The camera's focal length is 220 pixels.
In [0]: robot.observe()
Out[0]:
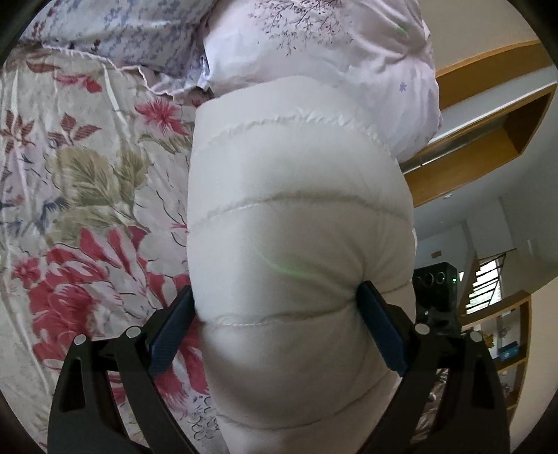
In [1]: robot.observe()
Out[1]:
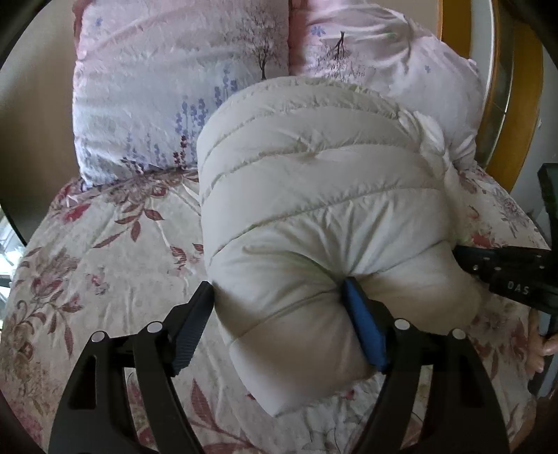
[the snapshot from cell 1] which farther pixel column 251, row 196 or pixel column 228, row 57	pixel column 228, row 57
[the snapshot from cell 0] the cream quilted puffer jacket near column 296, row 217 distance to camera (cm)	8.9
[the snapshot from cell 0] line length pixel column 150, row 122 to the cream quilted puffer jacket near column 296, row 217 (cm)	14.5
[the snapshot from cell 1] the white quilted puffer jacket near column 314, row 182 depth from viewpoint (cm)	11.0
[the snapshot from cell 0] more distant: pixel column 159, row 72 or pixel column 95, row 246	pixel column 159, row 72
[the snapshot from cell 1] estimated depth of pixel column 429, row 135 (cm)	18.7
